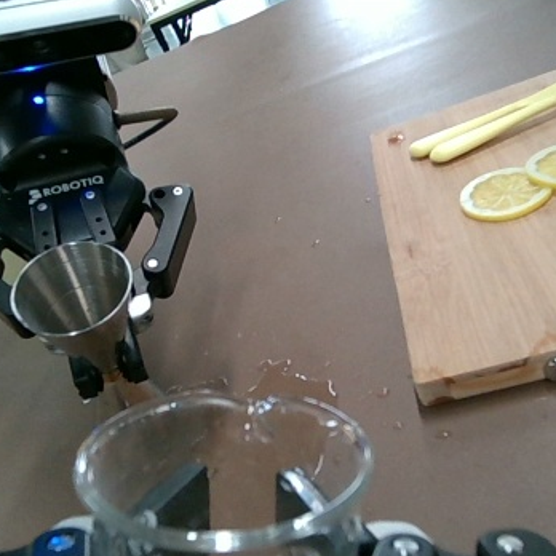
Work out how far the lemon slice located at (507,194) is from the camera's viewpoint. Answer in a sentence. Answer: The lemon slice located at (507,194) sits about 39.4 cm away.
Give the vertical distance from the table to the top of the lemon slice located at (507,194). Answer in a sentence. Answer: Its top is 2.2 cm up.
